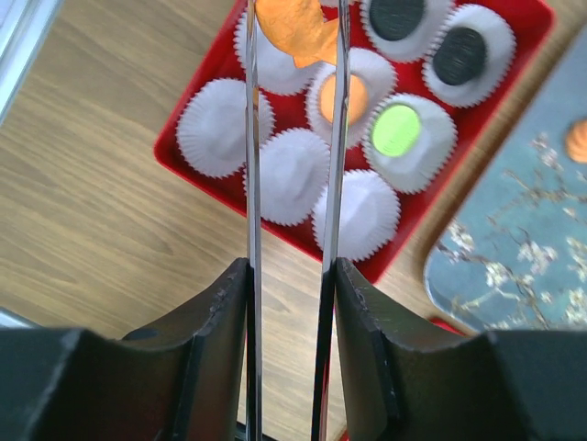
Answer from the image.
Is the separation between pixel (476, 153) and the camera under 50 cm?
Yes
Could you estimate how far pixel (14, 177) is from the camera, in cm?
30.7
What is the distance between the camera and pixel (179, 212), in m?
0.324
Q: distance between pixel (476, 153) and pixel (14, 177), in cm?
41.5
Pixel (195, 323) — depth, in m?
0.081
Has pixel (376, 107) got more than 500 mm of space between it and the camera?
No
